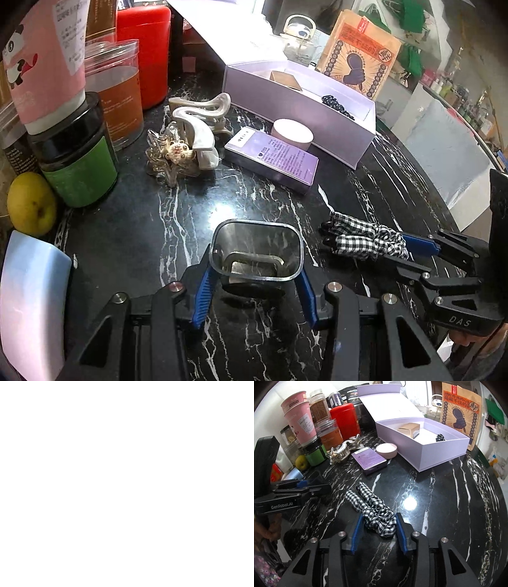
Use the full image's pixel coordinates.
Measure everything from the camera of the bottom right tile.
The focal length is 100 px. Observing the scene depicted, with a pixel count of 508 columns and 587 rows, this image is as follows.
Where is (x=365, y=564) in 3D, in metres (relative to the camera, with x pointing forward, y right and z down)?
(0.095, -0.017, 0.094)

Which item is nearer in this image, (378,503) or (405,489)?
(378,503)

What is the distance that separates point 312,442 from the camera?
21.0 cm

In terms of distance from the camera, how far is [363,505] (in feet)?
0.412

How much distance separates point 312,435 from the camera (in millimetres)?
207

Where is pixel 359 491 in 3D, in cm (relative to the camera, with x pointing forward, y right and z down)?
(15.7, -3.1, 0.4)

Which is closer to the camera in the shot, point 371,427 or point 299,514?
point 299,514

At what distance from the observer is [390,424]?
28.8 centimetres

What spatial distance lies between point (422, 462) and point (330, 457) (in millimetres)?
227

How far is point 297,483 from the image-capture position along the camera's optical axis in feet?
0.480

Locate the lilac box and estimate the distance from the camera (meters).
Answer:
(422, 457), 0.154 meters

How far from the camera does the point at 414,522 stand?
122 millimetres

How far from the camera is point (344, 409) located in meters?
0.238

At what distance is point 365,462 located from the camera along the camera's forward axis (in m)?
0.195

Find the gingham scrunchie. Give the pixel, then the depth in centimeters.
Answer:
[376, 509], 11.8 centimeters

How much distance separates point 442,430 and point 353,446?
0.316 meters

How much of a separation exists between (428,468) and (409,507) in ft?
0.330

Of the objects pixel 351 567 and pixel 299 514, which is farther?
pixel 299 514

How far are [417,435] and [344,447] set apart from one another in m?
0.245
